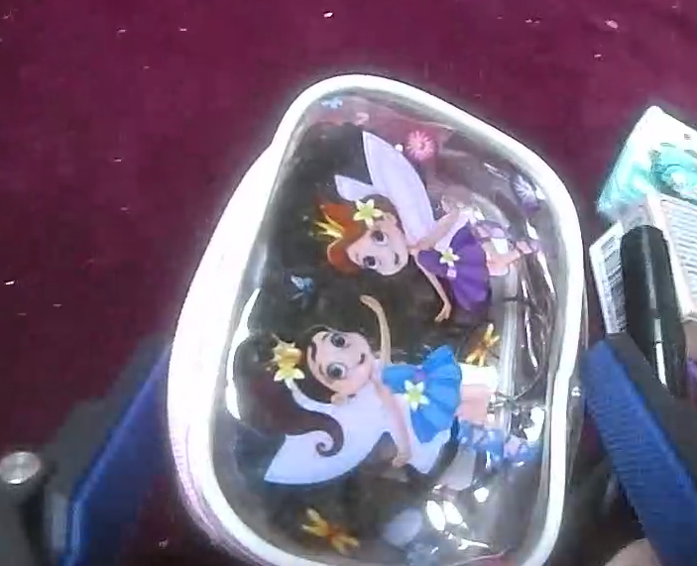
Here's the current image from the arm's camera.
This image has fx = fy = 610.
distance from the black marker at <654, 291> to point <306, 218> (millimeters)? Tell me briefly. Roughly 98 millimeters.
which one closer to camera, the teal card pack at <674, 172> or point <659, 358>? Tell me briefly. Point <659, 358>, by the look of it.
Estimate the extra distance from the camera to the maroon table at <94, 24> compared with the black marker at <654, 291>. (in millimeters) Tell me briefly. by 68 millimeters
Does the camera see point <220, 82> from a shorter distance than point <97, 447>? no
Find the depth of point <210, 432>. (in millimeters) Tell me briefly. 91 millimeters or so.
